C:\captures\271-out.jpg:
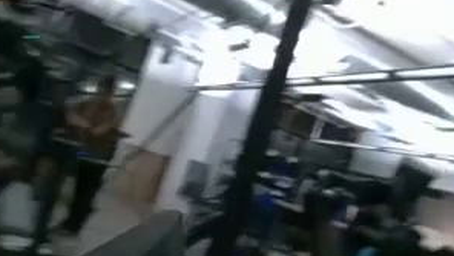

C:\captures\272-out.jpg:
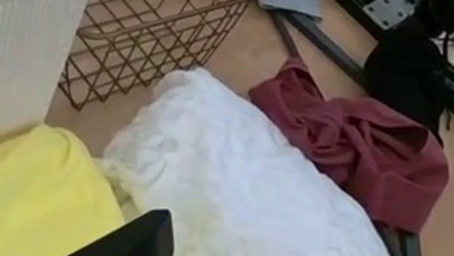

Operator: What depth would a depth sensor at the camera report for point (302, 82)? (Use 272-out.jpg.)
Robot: 54 cm.
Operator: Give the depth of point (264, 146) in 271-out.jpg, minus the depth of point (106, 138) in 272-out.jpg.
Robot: 36 cm.
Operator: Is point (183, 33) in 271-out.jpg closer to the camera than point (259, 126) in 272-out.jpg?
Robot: No.
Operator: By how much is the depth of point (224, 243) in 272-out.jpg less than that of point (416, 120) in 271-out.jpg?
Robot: 500 cm.
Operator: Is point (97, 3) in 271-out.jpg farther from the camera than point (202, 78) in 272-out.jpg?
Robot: Yes.
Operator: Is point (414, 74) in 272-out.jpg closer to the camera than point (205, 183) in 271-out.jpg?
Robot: Yes.
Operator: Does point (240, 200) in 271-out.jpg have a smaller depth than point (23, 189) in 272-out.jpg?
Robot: No.
